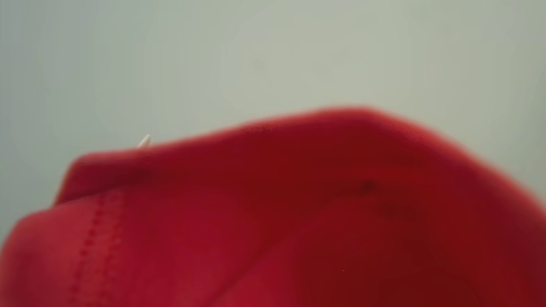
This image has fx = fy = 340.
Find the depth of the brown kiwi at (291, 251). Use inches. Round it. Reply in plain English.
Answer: No brown kiwi in view, so I can't say.
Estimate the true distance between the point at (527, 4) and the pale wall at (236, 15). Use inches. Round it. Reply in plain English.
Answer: It's about 15 inches.
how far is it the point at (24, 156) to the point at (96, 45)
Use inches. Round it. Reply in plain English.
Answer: It comes to 6 inches.
